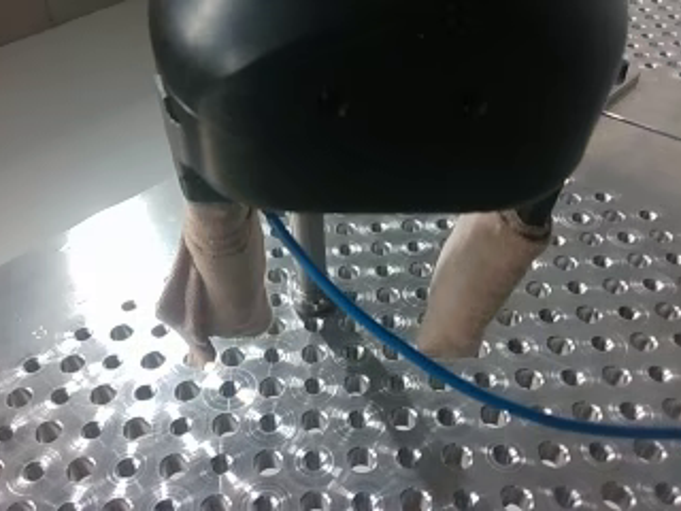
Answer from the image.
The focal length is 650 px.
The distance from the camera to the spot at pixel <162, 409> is 20.9 cm.
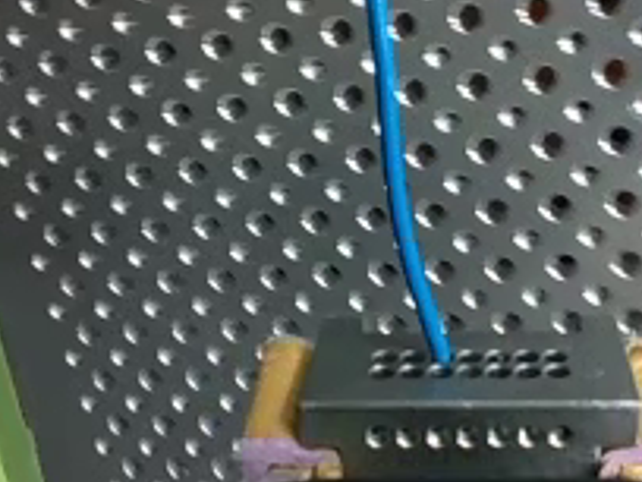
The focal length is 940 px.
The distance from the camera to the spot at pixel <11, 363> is 39.0 cm.
